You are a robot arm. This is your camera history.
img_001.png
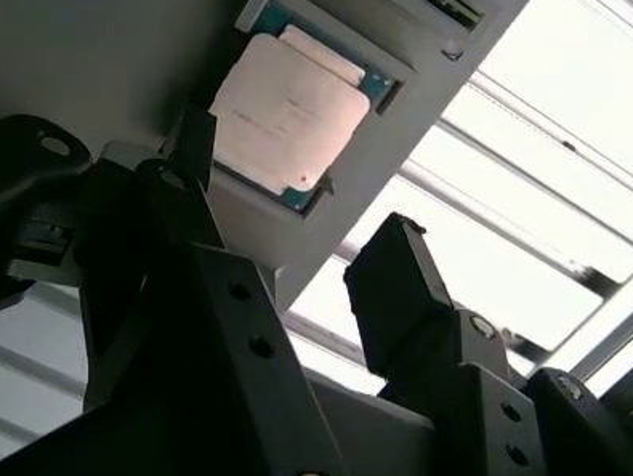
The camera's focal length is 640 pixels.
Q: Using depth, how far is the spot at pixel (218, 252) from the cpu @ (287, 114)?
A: Close to 112 millimeters.
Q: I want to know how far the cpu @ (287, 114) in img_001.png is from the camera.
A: Its depth is about 197 millimeters.
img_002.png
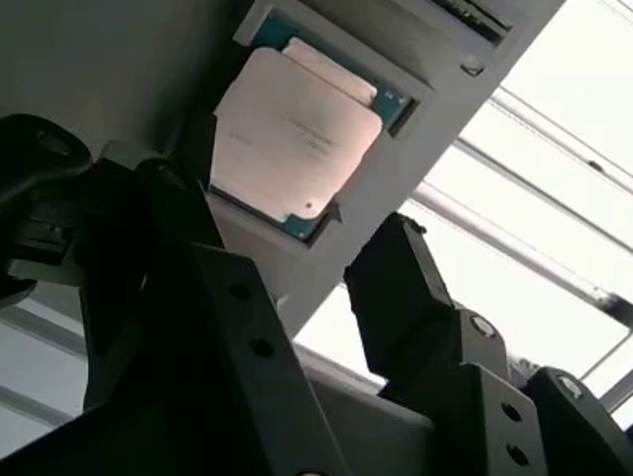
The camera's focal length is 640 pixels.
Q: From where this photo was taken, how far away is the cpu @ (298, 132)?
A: Roughly 178 millimeters from the viewpoint.
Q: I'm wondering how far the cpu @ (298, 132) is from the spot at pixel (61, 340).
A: Straight line: 127 millimeters.
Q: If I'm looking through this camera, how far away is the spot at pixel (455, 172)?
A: 213 millimeters.
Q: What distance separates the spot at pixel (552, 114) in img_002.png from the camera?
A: 207 millimeters from the camera.
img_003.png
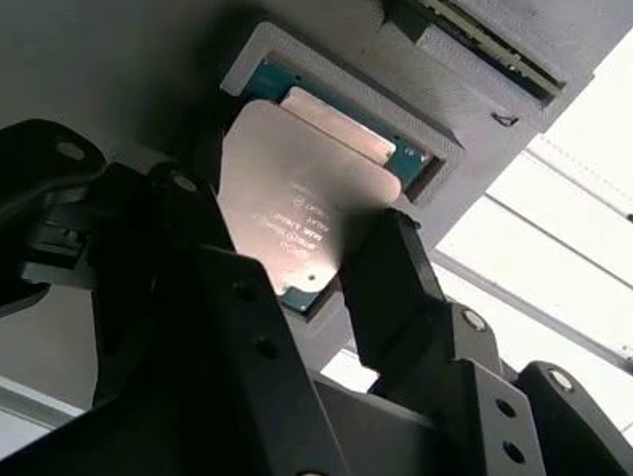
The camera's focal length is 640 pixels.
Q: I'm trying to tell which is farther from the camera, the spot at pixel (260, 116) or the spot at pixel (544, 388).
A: The farther one is the spot at pixel (260, 116).
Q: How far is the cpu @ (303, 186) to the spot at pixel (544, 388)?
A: Straight line: 64 millimeters.
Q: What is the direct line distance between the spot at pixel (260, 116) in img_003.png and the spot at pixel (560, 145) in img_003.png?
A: I get 85 millimeters.
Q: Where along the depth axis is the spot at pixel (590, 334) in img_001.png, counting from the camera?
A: It's roughly 277 millimeters from the lens.
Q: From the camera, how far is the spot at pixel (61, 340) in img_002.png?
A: Somewhere near 233 millimeters.
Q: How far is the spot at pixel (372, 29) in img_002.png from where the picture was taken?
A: 181 millimeters from the camera.
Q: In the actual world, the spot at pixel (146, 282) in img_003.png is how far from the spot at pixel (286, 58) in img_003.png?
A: It comes to 62 millimeters.
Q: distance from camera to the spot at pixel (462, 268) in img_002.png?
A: Depth: 231 millimeters.
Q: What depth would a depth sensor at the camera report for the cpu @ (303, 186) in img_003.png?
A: Maybe 144 millimeters.
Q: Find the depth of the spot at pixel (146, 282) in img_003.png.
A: Looks like 99 millimeters.
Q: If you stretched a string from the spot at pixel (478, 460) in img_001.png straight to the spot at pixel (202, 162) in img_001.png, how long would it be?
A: I get 73 millimeters.
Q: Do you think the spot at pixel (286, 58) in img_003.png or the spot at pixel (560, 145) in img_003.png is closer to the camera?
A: The spot at pixel (286, 58) in img_003.png, it seems.
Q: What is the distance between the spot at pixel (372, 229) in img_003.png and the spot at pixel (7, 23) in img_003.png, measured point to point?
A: Looks like 96 millimeters.
